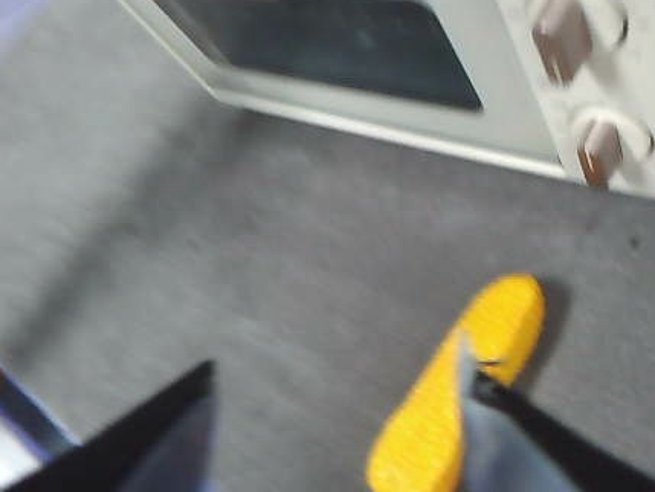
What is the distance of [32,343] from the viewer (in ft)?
1.755

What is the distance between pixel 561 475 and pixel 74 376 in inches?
18.24

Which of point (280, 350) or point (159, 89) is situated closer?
point (280, 350)

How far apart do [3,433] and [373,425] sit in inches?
11.39

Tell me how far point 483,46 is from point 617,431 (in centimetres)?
18.4

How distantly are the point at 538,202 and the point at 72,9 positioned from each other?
0.615 metres

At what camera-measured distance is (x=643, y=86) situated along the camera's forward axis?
10.17 inches

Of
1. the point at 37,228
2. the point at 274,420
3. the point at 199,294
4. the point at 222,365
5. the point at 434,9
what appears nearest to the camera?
the point at 434,9

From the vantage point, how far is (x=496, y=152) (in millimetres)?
375

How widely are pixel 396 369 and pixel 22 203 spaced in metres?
0.421

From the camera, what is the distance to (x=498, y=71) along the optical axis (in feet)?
1.004

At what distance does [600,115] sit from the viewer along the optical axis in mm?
286

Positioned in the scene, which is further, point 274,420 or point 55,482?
point 274,420

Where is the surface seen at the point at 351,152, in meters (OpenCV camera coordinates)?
(0.017, -0.065, 0.476)

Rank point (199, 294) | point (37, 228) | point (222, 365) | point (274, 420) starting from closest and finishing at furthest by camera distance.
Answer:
point (274, 420)
point (222, 365)
point (199, 294)
point (37, 228)

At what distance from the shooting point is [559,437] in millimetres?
99

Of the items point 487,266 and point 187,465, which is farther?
point 487,266

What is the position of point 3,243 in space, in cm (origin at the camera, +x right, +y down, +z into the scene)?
(-28.6, -0.2, 61.8)

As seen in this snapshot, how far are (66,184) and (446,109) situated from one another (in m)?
0.391

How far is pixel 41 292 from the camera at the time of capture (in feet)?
1.836

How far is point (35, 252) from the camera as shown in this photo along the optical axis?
23.23 inches

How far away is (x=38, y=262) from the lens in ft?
1.908

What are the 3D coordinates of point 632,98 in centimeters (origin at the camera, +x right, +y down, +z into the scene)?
(11.9, -5.8, 26.7)
